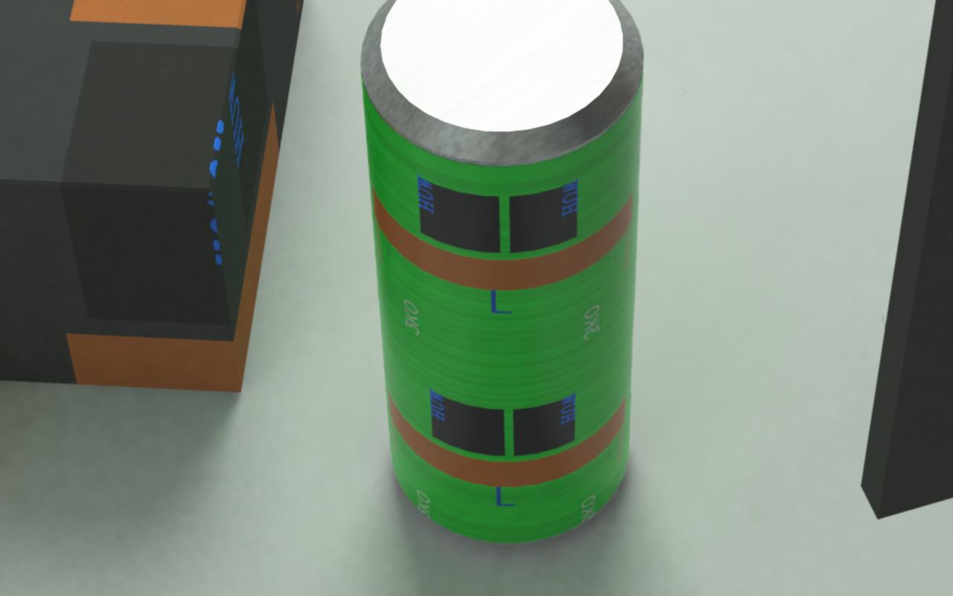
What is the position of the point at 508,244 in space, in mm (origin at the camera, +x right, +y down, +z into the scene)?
(6, -10, 521)

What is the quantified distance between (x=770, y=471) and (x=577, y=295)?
98 millimetres

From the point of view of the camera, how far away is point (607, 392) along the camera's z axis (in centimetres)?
57.5

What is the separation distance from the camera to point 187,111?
0.592 metres

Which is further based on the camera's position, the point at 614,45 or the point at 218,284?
the point at 218,284

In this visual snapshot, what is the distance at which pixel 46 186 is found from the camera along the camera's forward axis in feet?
1.905

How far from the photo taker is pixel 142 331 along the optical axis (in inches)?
24.32

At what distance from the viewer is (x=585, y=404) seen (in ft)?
1.871

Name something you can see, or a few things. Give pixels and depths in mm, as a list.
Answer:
- can (505, 255): 524 mm

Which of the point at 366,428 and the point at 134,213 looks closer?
the point at 134,213

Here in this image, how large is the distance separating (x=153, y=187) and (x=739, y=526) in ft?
0.485

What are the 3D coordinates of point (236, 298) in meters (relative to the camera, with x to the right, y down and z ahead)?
(-0.054, 0.000, 0.619)

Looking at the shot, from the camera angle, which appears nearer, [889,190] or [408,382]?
[408,382]

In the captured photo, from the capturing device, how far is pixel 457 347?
549 mm

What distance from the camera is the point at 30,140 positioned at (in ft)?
1.928

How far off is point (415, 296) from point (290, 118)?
0.499 ft

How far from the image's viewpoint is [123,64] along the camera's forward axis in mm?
601

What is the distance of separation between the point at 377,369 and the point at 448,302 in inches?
3.98
